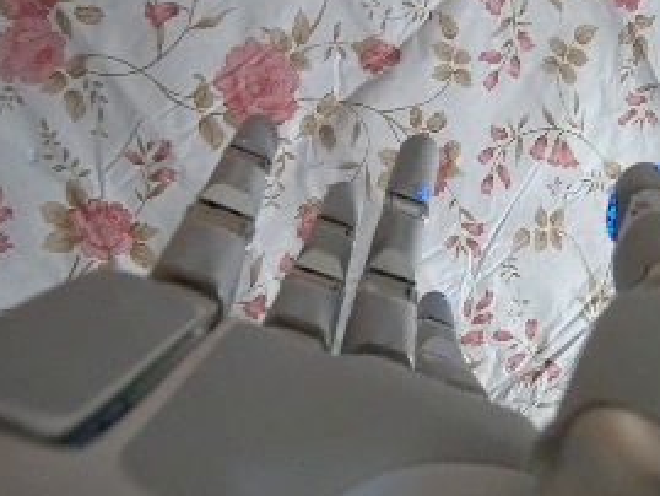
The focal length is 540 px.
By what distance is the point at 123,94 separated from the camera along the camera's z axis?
0.545 m

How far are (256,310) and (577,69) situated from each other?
1.357 ft

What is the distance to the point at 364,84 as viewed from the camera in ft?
1.811

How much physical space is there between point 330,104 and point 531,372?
354 mm

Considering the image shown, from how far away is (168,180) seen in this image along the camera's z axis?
0.560 metres

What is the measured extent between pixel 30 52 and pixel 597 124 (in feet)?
1.830

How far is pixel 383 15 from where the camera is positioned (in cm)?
53.7

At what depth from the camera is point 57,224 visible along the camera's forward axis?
571 mm

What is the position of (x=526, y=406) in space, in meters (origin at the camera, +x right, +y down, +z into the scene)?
(0.229, 0.170, 0.605)

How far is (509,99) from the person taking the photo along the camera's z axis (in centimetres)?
55.3

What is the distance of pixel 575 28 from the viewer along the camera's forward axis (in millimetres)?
536

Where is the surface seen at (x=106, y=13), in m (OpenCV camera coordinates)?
(-0.194, -0.196, 0.533)

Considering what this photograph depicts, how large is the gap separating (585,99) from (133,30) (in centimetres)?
45.4

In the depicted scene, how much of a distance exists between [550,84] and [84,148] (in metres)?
0.466

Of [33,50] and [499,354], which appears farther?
[499,354]

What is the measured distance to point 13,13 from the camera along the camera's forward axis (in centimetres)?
53.7

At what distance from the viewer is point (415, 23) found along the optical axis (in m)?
0.540

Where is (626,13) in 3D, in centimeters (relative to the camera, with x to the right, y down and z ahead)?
(31.4, -23.0, 52.3)

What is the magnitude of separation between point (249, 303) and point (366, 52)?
263 millimetres
